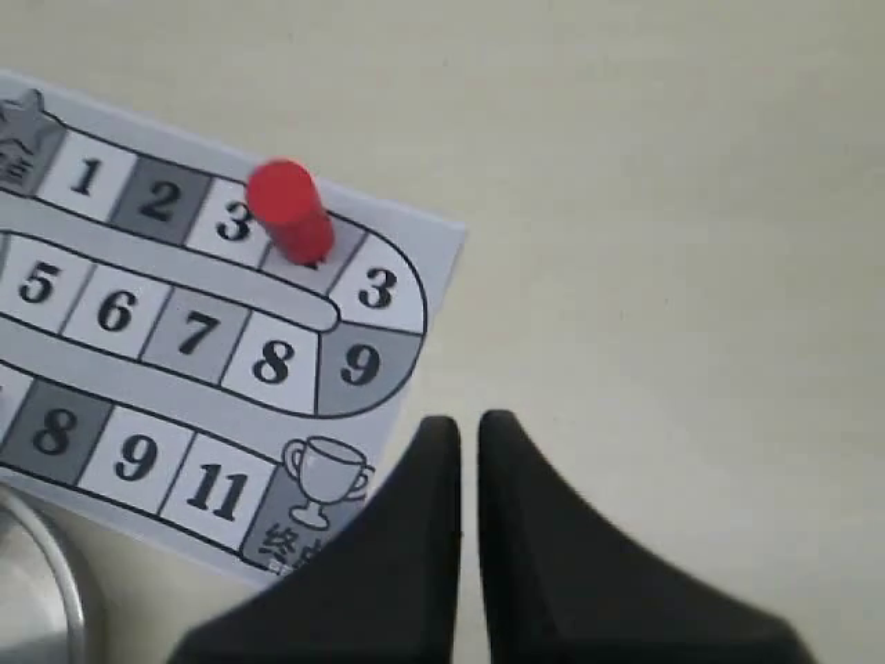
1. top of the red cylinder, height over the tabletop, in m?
0.055
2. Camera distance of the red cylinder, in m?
0.330
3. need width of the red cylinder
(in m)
0.029
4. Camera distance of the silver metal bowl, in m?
0.333
